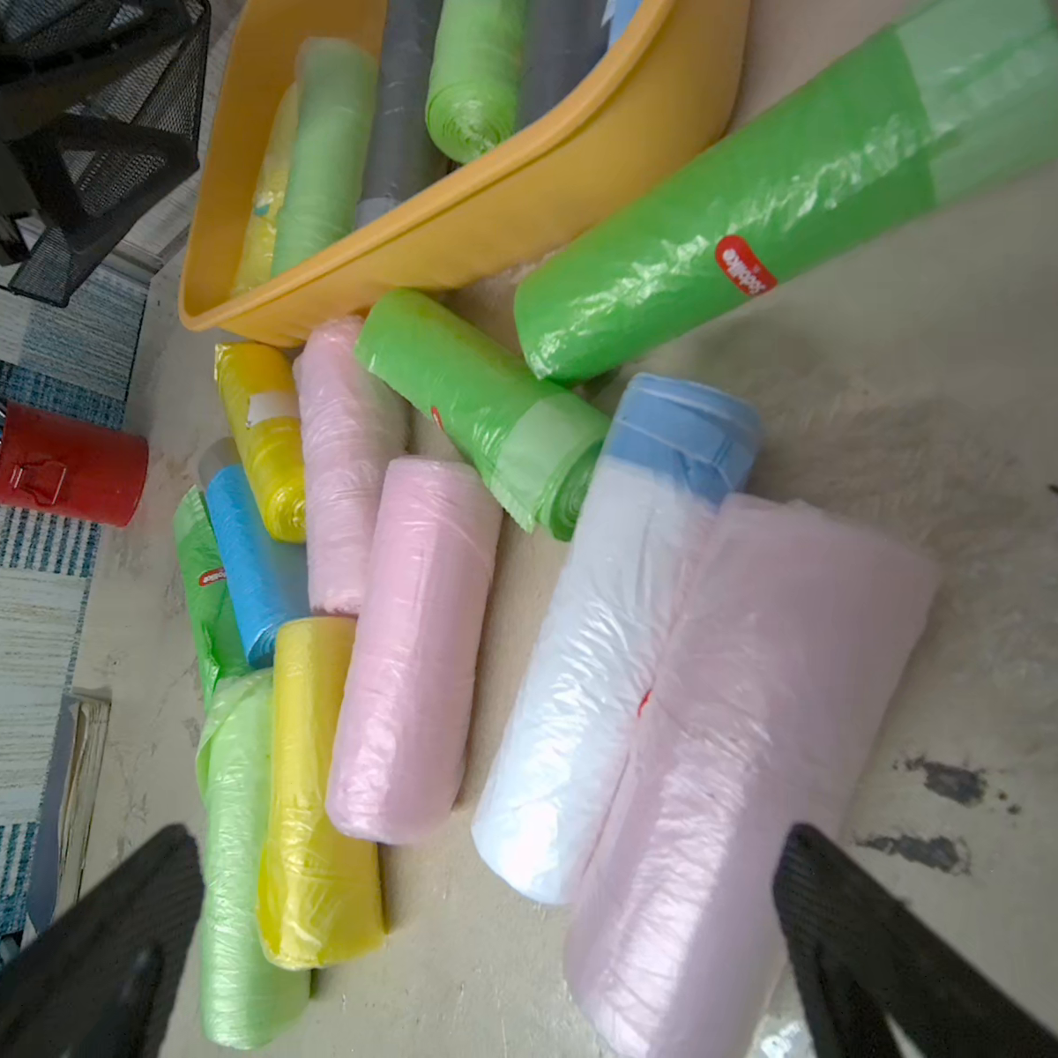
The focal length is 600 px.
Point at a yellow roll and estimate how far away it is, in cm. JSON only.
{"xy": [316, 901], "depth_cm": 24.3}
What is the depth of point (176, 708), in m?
0.451
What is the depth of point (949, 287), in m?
0.166
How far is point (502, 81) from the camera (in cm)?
26.1
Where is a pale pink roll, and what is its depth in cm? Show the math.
Location: (399, 751)
Endpoints: (354, 642), (475, 661)
Apparent size = sqrt((475 - 354)^2 + (661 - 642)^2) = 122 px
Real size ≈ 4.8 cm
Distance from the camera = focal length * real size / apparent size = 600 * 4.8 / 122 = 23.6 cm
